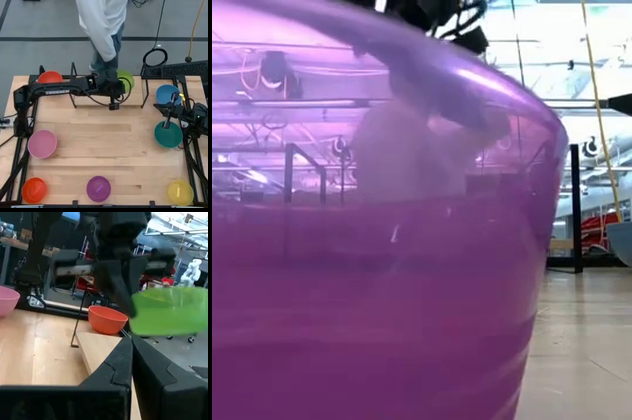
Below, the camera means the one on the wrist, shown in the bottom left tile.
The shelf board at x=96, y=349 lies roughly 370 millimetres from the fingertips.
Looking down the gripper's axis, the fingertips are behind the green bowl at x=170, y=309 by 89 millimetres.
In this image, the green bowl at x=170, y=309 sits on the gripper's right.
